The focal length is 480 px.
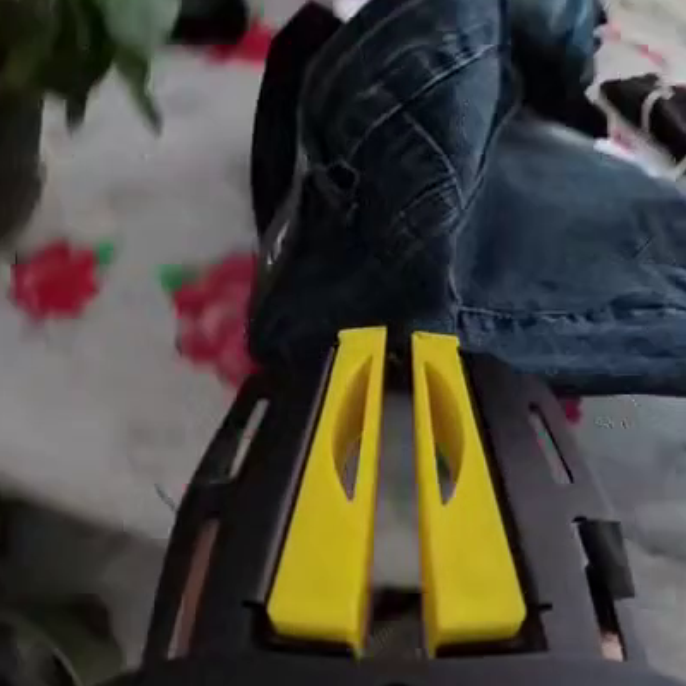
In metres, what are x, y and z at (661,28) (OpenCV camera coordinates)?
(1.264, -1.303, 1.436)

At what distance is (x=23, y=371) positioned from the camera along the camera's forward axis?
325 mm

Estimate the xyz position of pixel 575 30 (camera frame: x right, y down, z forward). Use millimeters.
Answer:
(318, -449, 547)

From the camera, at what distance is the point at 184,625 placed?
0.207 feet

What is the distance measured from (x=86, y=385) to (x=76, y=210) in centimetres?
18.1

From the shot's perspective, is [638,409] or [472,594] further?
[638,409]

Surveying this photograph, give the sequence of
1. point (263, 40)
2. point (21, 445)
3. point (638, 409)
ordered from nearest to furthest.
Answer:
point (21, 445), point (638, 409), point (263, 40)

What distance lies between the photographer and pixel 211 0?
51.0 centimetres

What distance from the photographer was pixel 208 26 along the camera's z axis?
541mm

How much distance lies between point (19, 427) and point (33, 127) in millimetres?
220

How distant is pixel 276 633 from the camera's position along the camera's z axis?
0.208 feet

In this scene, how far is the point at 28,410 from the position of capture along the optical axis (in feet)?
1.033

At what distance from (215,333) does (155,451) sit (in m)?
0.105

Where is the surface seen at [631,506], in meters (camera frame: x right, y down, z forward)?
(0.263, 0.154, 0.379)

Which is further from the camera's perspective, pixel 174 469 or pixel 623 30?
pixel 623 30

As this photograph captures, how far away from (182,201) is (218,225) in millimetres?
46

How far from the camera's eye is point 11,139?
0.933 feet

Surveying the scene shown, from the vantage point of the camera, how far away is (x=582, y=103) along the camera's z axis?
683 millimetres

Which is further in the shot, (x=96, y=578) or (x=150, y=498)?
(x=96, y=578)

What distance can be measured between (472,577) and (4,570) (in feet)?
4.255

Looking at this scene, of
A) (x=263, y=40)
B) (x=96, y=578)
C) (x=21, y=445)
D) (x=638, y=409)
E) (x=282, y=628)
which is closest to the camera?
(x=282, y=628)

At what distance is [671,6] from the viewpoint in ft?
4.760

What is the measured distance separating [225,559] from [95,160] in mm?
490
